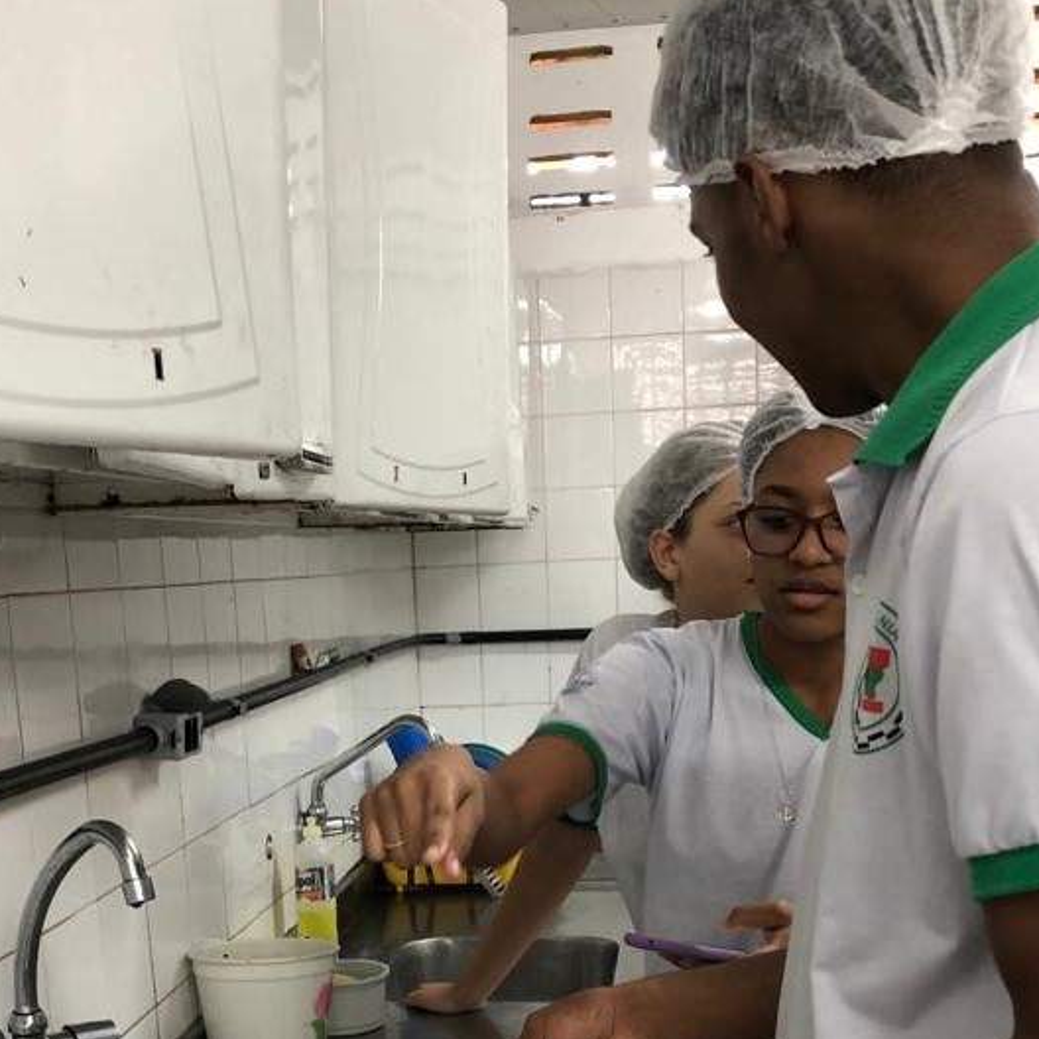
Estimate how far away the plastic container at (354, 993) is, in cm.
183.5
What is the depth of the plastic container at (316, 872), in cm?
198.2
